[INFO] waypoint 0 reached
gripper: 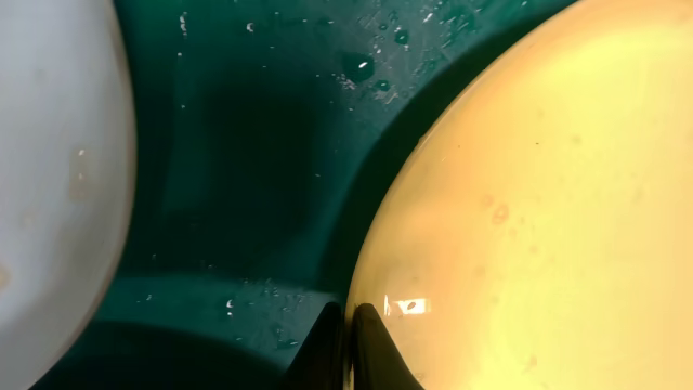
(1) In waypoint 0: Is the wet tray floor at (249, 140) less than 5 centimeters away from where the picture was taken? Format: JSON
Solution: {"value": false}
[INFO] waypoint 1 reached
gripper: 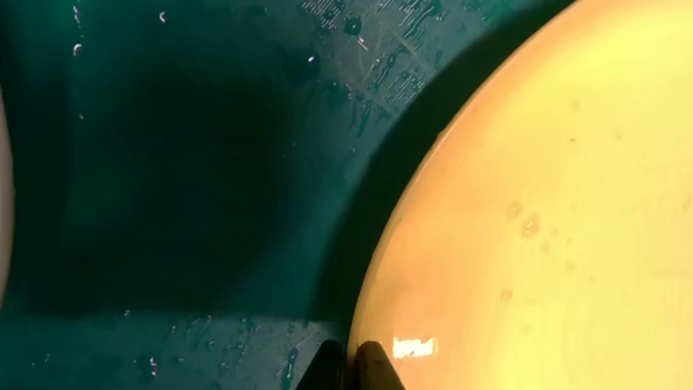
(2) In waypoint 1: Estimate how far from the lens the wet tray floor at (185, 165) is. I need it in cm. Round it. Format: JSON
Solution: {"value_cm": 9}
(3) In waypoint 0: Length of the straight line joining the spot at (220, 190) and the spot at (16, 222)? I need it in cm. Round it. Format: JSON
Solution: {"value_cm": 5}
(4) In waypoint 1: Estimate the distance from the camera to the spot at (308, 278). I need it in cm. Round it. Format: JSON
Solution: {"value_cm": 10}
